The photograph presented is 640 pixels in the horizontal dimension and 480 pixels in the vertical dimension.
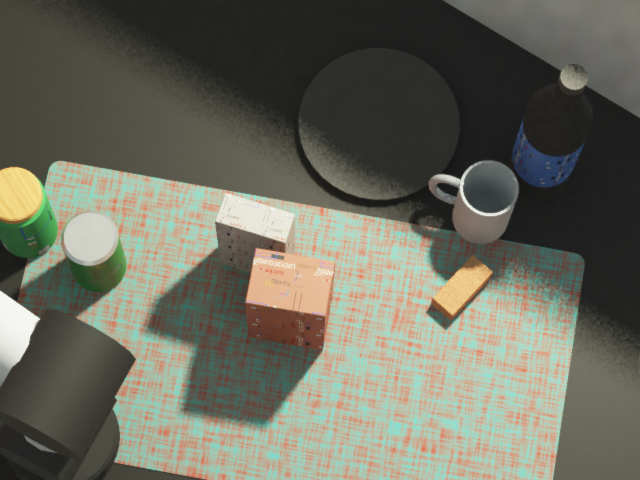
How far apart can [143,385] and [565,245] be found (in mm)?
537

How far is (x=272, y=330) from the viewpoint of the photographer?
7.299 feet

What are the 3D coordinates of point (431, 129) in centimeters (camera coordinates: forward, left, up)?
(235.3, -13.7, 13.6)

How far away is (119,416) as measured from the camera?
7.376ft

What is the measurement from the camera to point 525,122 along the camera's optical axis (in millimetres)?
2182

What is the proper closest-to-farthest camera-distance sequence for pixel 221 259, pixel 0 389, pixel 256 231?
1. pixel 0 389
2. pixel 256 231
3. pixel 221 259

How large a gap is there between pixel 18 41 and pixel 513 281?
0.684 meters

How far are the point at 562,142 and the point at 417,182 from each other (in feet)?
0.769

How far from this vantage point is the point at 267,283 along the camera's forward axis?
213.3 cm

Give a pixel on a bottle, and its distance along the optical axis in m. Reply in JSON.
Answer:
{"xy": [552, 134], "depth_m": 2.147}

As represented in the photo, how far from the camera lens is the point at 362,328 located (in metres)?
2.284

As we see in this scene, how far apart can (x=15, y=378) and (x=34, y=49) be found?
0.678 metres

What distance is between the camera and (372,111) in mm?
2362

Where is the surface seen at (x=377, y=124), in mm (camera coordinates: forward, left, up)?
(2358, -71, 143)

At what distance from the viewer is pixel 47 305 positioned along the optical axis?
2286mm

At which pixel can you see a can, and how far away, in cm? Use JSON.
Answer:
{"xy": [94, 251], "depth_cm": 218.0}

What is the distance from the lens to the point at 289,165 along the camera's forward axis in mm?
2344

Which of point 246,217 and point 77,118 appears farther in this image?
point 77,118

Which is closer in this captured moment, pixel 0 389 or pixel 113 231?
pixel 0 389
